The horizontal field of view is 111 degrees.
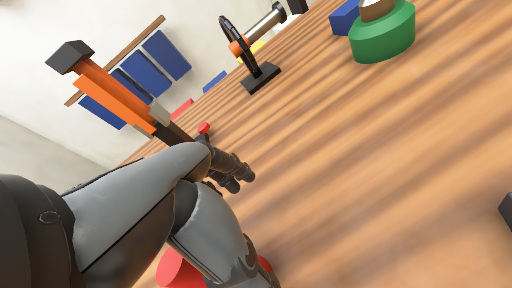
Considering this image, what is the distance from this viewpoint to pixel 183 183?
8.4 cm

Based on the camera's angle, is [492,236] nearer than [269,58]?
Yes

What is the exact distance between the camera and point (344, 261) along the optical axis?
6.96 inches

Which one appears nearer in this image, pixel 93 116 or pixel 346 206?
pixel 346 206

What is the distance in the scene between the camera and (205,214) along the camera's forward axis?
80mm

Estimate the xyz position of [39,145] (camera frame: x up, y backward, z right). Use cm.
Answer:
(-2.0, -242.8, -291.8)

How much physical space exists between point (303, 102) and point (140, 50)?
8.755 ft

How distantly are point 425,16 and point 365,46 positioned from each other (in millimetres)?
135

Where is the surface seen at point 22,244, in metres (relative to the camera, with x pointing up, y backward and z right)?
(-0.019, -0.034, -0.044)

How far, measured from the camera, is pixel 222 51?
8.679ft

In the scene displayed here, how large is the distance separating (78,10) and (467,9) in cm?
315.0

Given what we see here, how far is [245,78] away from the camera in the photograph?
59.4 cm

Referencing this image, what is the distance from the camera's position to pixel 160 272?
0.14 metres

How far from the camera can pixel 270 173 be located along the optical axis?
29.9cm

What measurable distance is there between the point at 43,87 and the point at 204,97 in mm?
2922

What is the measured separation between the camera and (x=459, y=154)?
179 mm

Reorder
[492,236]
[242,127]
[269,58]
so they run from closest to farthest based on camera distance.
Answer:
[492,236] → [242,127] → [269,58]

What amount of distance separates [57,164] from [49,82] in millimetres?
1079

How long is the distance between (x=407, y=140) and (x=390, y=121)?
37 millimetres

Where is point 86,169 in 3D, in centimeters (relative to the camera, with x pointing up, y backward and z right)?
(-39.0, -275.7, -259.3)

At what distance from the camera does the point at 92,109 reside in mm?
2306

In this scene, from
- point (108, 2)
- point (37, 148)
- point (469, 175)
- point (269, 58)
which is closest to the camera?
point (469, 175)

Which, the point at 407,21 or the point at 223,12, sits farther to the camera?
the point at 223,12
